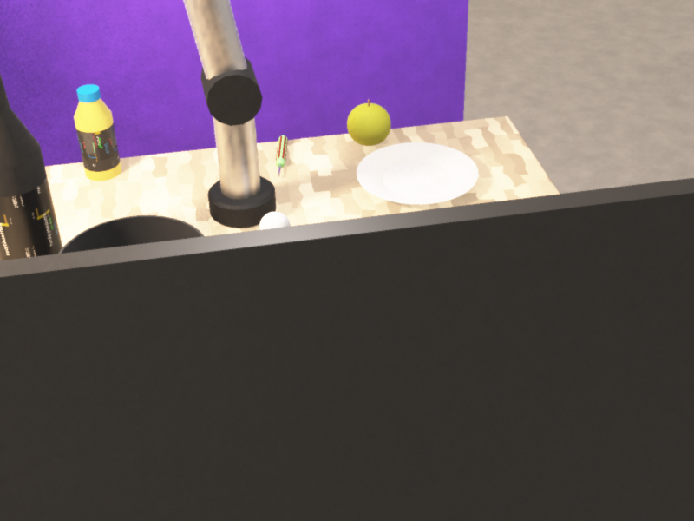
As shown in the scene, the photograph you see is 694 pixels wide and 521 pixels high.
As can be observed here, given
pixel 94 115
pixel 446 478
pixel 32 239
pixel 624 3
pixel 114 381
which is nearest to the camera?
pixel 114 381

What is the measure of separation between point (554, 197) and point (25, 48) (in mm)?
1175

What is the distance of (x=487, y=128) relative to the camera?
1.554 metres

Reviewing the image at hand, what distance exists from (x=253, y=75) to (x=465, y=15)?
2.096ft

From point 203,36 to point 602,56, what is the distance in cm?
270.1

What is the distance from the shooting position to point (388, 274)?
0.750 meters

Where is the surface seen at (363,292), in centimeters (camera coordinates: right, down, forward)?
(1.2, 2.3, 75.5)

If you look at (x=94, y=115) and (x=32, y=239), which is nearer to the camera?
(x=32, y=239)

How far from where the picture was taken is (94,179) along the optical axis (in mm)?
1455

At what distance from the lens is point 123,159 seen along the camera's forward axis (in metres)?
1.504

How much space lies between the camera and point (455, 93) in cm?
185.7

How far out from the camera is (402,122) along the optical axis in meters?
1.871

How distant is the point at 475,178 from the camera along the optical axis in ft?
4.609

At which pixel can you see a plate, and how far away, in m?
[417,173], 1.442 m

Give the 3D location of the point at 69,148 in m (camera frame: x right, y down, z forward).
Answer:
(-0.483, -0.194, 1.784)

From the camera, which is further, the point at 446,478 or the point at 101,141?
the point at 101,141

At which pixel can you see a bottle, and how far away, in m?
(96, 135), 1.414 m

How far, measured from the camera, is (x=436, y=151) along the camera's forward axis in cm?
147.5

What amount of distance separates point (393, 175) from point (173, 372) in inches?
28.65
